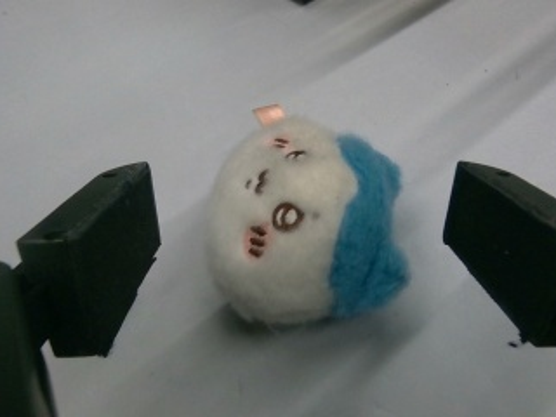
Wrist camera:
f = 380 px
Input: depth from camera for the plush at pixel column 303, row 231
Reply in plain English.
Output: About 9.4 centimetres.
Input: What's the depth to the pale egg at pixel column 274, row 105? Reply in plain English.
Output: I can't answer that: there isn't a pale egg in the photo.
